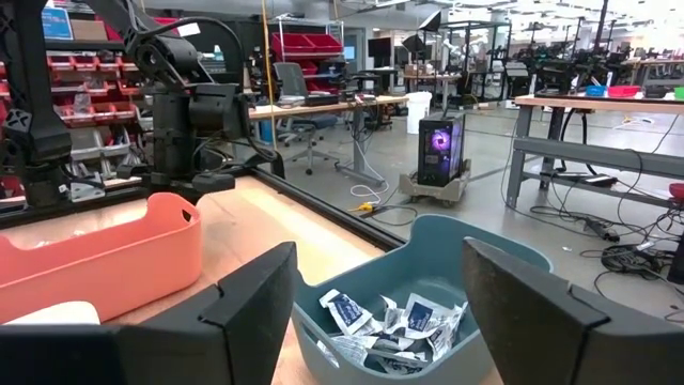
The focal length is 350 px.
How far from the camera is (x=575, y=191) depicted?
2962 millimetres

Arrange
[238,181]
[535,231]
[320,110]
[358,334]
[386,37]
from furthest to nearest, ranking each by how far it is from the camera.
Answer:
1. [386,37]
2. [320,110]
3. [535,231]
4. [238,181]
5. [358,334]

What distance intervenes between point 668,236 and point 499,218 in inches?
38.55

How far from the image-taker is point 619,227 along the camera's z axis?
2323mm

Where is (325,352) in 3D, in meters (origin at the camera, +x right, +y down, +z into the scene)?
(-0.010, 0.100, 0.220)

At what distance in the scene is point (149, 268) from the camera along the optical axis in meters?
0.349

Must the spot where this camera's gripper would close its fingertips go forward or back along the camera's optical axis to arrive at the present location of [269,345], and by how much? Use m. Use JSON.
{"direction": "back", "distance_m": 0.029}

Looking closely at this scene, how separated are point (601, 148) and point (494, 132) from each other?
3500 millimetres

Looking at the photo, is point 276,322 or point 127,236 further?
point 127,236

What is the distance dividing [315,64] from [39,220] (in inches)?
214.63

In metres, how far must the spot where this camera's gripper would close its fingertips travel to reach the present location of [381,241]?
0.351

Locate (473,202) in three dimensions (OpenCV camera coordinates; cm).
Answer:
(110.6, 5.4, 286.8)

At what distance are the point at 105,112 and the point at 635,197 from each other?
3458 mm

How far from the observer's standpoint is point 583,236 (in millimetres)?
2221

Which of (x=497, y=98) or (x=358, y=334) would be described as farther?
(x=497, y=98)

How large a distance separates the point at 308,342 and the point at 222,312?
0.650ft

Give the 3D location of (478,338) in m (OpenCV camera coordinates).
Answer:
(0.088, 0.092, 0.220)

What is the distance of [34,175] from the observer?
56.4 centimetres

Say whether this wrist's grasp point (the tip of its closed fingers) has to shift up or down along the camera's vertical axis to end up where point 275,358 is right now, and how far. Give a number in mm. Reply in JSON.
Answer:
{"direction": "down", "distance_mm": 22}

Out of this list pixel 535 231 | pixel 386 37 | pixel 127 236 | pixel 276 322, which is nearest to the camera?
pixel 276 322

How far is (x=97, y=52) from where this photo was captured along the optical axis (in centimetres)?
209.1

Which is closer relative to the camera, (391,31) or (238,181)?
(238,181)

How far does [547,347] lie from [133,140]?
8.671 feet

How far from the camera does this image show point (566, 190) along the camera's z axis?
2.955 metres

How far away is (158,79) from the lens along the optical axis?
0.453m

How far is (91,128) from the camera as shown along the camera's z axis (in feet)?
6.898

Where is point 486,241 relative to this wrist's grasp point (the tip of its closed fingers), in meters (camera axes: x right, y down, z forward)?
(0.127, 0.024, 0.216)
